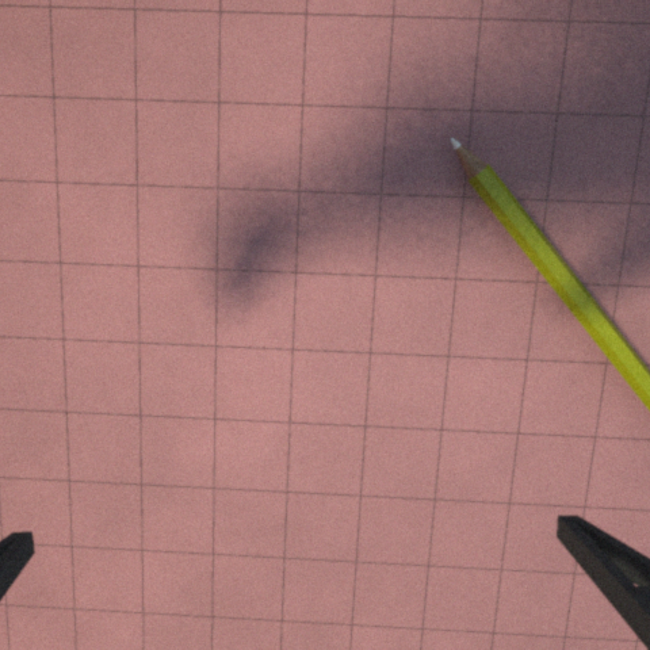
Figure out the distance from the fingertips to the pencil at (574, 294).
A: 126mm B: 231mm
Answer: A
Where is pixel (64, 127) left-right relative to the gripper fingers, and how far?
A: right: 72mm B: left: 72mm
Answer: B
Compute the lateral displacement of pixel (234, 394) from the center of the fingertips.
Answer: Left: 19mm.
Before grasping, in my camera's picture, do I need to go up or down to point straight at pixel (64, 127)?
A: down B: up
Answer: B
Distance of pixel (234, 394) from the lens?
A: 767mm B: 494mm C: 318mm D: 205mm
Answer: D
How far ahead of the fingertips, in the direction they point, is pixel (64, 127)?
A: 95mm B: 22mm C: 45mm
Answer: A
